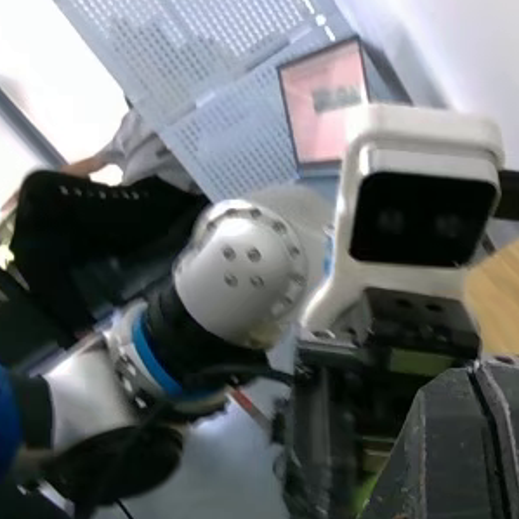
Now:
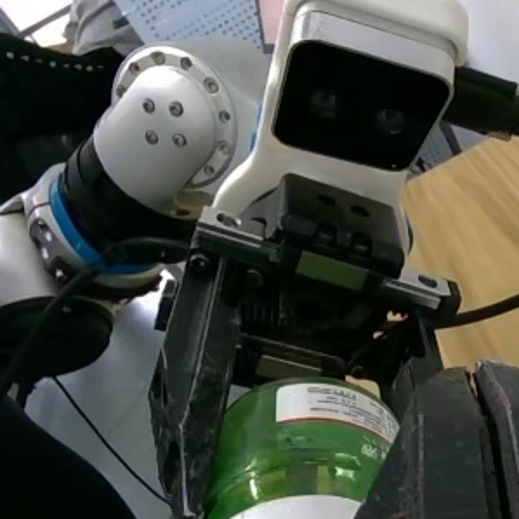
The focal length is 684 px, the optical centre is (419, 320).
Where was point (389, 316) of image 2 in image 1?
hidden
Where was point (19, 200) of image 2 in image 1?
[102, 338]
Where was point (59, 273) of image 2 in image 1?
[142, 403]
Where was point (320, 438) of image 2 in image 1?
out of view
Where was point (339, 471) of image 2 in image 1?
out of view
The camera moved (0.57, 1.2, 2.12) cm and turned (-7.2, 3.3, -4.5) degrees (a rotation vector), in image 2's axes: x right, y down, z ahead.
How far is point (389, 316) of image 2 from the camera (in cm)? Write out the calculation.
Match in image 1: hidden, so can't triangulate
Estimated depth ~ 19.7 cm
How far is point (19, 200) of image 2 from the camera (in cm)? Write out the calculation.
Match in image 1: (102, 338)
Lens distortion: too large to triangulate
Estimated depth ~ 32.1 cm
